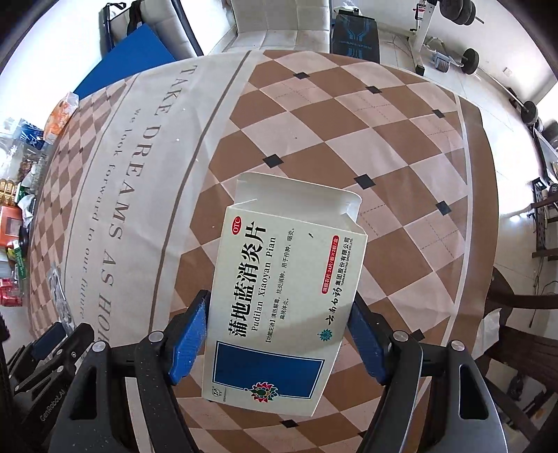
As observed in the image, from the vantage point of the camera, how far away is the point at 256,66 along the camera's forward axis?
0.889 feet

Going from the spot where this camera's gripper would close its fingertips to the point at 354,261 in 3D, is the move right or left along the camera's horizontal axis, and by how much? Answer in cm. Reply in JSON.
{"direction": "right", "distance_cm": 3.7}

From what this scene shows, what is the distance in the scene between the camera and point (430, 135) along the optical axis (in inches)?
8.78

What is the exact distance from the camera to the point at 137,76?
313 mm

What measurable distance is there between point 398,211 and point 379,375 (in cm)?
19.0

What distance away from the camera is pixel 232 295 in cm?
10.6

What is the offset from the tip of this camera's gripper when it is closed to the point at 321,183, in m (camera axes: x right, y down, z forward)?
(0.043, -0.093, 0.094)

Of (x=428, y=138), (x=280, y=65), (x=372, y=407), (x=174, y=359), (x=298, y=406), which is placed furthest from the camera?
(x=280, y=65)

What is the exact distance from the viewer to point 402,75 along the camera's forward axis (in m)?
0.246

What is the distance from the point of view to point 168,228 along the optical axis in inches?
8.89

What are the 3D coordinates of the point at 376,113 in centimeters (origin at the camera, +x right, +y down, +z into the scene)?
(13.1, -16.6, 23.6)

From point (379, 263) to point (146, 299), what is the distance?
0.862 ft

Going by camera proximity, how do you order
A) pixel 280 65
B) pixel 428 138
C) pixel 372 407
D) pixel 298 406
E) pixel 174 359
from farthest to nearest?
pixel 280 65
pixel 428 138
pixel 372 407
pixel 298 406
pixel 174 359

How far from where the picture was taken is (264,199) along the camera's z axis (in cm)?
13.5

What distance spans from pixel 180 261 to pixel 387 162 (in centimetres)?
26.2

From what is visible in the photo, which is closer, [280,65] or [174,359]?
[174,359]

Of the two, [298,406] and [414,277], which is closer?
[298,406]

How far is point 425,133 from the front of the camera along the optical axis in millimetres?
224

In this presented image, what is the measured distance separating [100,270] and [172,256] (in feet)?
0.476

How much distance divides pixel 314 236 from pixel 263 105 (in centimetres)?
23.3

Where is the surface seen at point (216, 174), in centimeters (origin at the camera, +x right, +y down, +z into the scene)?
(-7.4, -7.2, 23.7)

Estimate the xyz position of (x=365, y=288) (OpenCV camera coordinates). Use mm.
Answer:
(83, 51, 194)

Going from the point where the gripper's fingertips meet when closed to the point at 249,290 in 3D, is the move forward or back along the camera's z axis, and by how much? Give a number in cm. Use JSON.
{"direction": "back", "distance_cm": 2.4}

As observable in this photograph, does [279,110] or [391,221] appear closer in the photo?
[391,221]

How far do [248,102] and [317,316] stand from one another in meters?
0.280

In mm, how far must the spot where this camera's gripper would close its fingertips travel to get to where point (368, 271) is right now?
110

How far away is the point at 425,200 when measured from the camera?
0.679 ft
